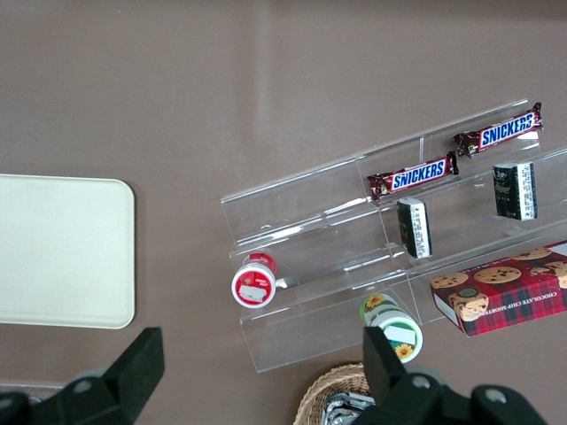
Input: Determine the additional camera distance of the spot at 331,88 over the spot at 147,357. In centimetres, please.
Output: 44.0 cm
Input: Distance of the spot at 183,353 from the lens (centimetres)?
Output: 61.8 cm
Input: Guess how far the spot at 203,264 is from the lens. In centimetres, please.
Output: 60.1 cm
